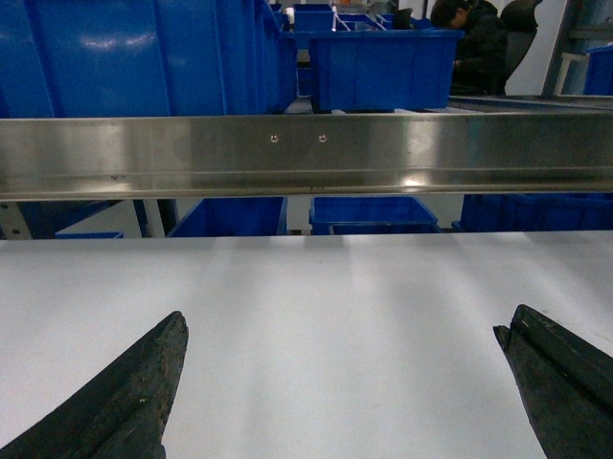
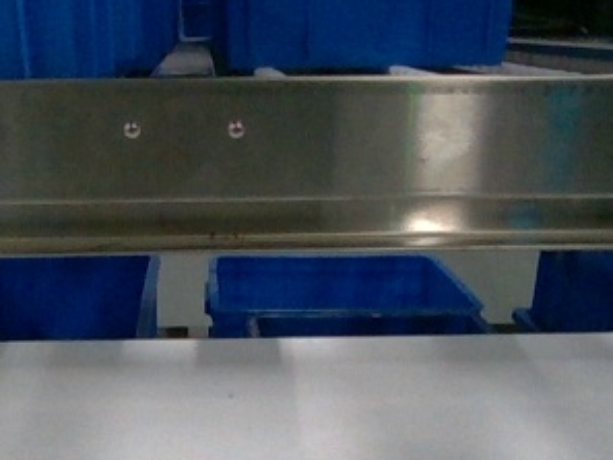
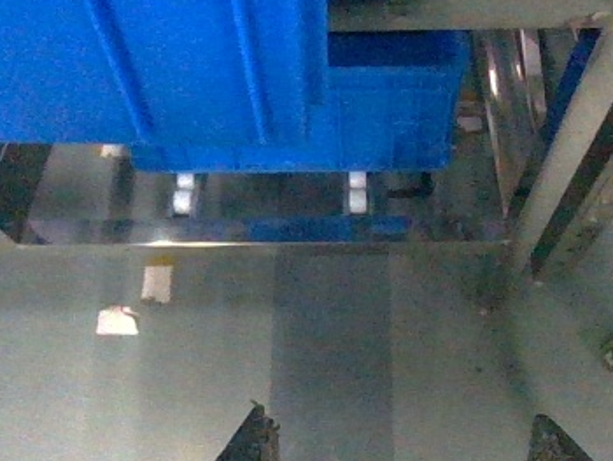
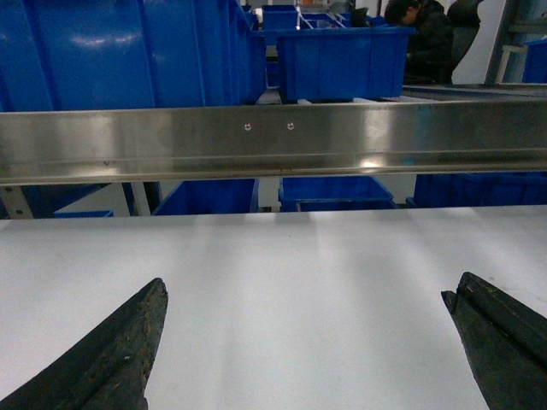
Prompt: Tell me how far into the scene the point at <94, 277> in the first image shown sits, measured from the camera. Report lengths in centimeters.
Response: 48.2 cm

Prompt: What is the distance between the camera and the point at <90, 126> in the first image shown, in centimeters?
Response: 44.0 cm

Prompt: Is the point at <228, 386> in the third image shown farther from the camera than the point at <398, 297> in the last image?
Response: yep

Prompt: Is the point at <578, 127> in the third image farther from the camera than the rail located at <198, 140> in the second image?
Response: yep

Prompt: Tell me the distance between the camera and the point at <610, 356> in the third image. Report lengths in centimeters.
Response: 96.9 cm

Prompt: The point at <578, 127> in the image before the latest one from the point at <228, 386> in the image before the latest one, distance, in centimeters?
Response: 62.3 cm

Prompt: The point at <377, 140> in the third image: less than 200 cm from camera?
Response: yep

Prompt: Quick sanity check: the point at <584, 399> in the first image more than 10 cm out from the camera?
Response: nope

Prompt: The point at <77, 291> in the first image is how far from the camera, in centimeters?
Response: 46.0 cm

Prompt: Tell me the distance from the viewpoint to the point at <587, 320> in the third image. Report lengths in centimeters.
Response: 103.7 cm

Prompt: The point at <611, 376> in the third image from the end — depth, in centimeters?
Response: 54.8 cm

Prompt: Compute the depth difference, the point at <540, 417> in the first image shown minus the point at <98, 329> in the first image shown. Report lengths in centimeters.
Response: -32.0 cm

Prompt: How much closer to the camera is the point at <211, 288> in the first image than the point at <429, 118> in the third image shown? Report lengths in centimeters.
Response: 37.2 cm

